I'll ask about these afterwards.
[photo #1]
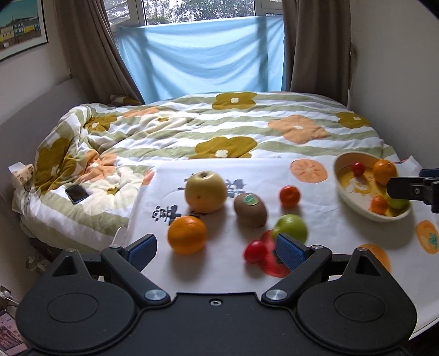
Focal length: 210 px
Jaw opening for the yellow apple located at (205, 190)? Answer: About 0.070 meters.
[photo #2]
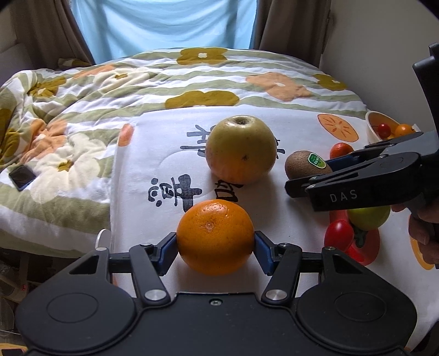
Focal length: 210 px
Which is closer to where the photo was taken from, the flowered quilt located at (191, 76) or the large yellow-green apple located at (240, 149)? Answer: I'd say the large yellow-green apple.
